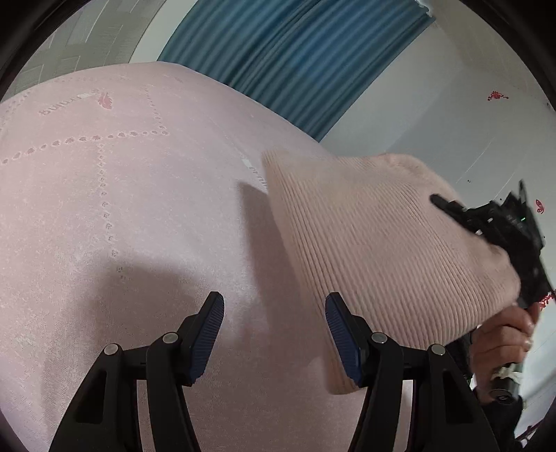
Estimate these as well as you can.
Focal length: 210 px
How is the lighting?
The light is soft and fairly dim, with gentle shadows on the fabric.
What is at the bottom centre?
Two black gripper fingers
Camera-to-pink bed sheet at 122,209 range? Answer in a sentence.
The pink bed sheet at 122,209 appears at a camera distance of 19.1 centimetres.
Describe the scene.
Two black gripper fingers reach in from the bottom over a pale pink, fabric-covered surface. On the right, another black gripper holds up a soft beige item that hangs over the surface. A dark blue band runs diagonally across the background.
Need depth of the spot at pixel 262,222 from the camera. Answer in a sentence.
Judging by eye, the spot at pixel 262,222 is 34.1 centimetres from the camera.
